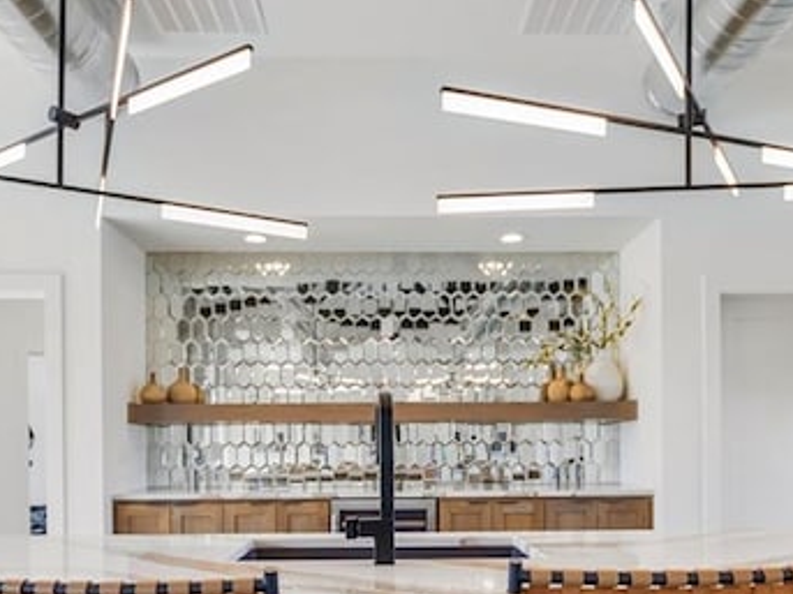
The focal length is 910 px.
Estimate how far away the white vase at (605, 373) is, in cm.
502.9
